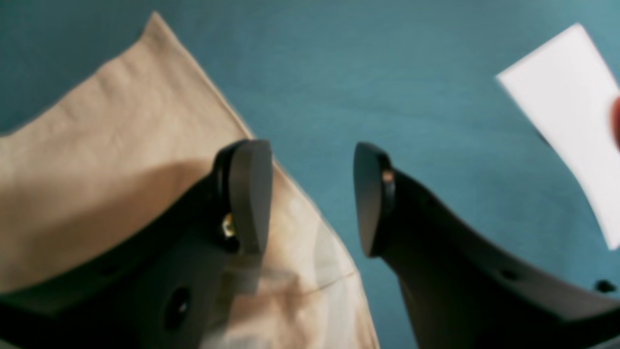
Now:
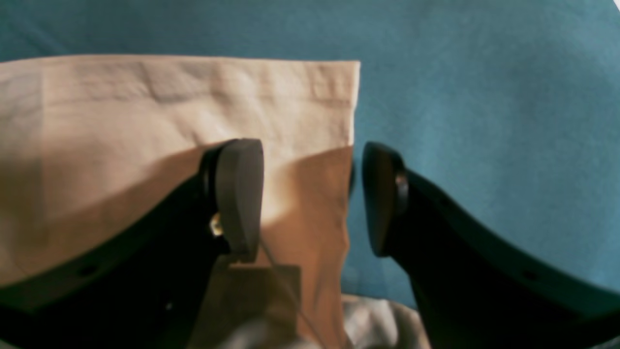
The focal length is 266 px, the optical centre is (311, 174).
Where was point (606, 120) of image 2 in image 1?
[489, 207]
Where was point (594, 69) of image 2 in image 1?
[478, 171]
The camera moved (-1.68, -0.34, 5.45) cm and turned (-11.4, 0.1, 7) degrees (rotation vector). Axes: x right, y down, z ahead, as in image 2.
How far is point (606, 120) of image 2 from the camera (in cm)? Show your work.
Same point in image 1: (489, 207)
Lens distortion: too large to triangulate
Depth by eye ≈ 11.5 cm
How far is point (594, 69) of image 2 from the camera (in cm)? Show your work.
Same point in image 1: (478, 171)
Lens distortion: too large to triangulate
Depth by eye ≈ 11.1 cm
